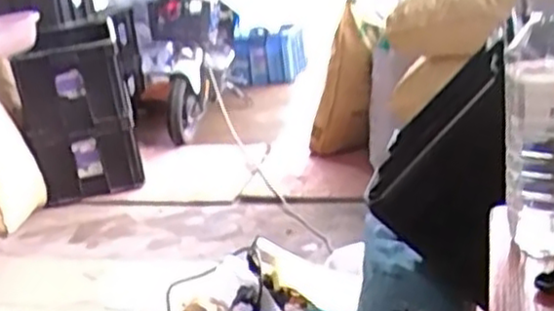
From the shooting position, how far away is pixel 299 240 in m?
2.302

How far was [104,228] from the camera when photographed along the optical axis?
2532 millimetres

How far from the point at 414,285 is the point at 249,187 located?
172.0 cm

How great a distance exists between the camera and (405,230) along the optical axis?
104.1cm

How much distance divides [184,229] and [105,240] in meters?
0.271

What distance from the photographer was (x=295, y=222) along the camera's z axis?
239.9cm

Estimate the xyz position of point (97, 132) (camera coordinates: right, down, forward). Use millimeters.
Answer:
(-700, -91, 2811)

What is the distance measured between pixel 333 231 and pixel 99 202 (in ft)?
3.371

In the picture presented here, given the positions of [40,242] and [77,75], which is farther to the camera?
[77,75]

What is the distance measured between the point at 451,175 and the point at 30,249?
1.786 metres

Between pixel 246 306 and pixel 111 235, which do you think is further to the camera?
pixel 111 235

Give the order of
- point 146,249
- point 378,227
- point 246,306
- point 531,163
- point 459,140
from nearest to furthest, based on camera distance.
point 531,163, point 459,140, point 378,227, point 246,306, point 146,249

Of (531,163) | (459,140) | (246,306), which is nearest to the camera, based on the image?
(531,163)

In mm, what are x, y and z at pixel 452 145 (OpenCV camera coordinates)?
(238, -13, 1011)

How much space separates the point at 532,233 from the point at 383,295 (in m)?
0.563

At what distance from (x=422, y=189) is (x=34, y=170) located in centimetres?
213.7

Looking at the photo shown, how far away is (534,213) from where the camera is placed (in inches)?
24.06

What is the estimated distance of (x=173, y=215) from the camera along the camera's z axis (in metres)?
2.607

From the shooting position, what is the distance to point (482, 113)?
92.6 centimetres

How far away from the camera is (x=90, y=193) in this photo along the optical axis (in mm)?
2845

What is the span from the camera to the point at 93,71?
2841mm

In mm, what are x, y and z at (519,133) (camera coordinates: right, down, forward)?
(193, -18, 594)

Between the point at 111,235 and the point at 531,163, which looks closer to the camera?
the point at 531,163
